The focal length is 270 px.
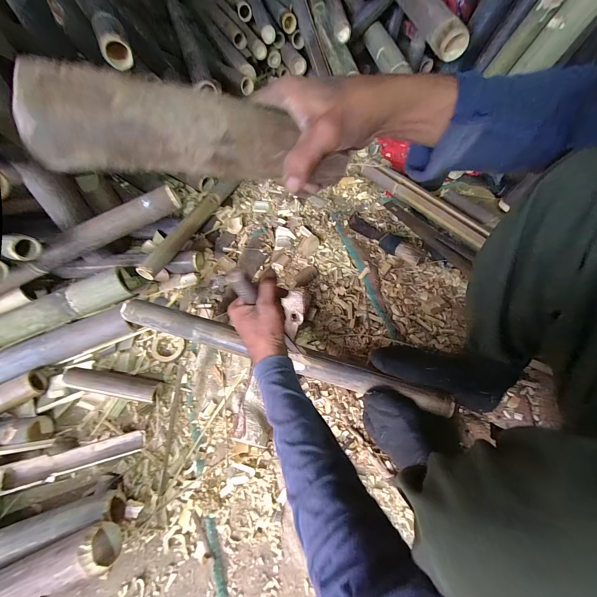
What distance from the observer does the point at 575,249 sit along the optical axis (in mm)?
260

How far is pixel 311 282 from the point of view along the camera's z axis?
2.268ft

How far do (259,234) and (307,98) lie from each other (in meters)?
0.552

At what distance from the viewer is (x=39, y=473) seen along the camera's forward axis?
18.05 inches

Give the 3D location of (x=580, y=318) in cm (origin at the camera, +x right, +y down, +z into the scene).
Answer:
(28.5, 2.0, 27.8)

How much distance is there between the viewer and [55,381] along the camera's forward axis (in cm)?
58.1

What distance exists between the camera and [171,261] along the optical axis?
2.205ft

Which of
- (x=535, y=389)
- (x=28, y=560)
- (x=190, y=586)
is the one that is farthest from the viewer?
(x=535, y=389)

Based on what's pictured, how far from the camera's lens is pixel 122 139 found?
0.196 m

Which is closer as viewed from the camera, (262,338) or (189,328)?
(262,338)

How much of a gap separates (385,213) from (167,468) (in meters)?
0.800

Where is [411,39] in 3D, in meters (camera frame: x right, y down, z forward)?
(0.410, -0.947, 0.984)

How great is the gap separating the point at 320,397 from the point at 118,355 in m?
0.466

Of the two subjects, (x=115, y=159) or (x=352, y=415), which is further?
(x=352, y=415)

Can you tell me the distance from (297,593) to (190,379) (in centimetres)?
39.9

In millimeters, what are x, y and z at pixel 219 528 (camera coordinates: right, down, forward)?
(-137, 395, 464)

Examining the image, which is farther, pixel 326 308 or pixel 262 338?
pixel 326 308

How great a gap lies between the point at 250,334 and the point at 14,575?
0.461 m

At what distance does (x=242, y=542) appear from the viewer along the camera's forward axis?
1.500 feet

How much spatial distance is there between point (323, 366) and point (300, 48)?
127.6 centimetres

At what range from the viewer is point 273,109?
0.786 feet

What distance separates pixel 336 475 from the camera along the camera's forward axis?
26.6cm

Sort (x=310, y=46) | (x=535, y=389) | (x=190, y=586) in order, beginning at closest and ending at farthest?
(x=190, y=586), (x=535, y=389), (x=310, y=46)
